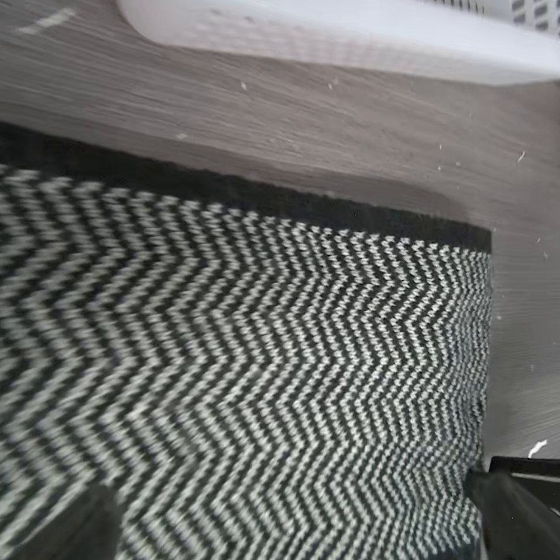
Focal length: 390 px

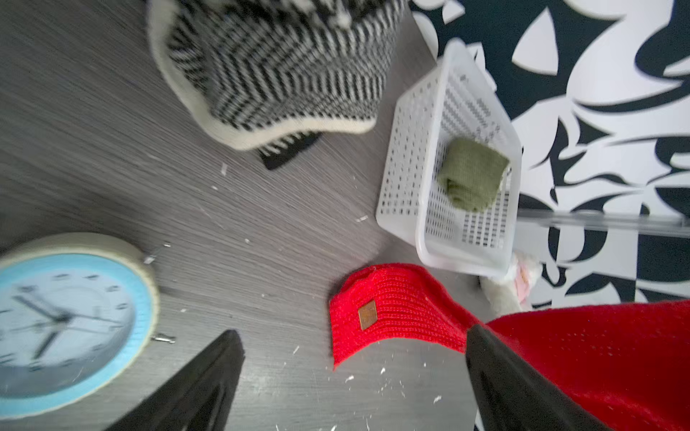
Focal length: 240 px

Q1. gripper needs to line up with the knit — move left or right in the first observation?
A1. left

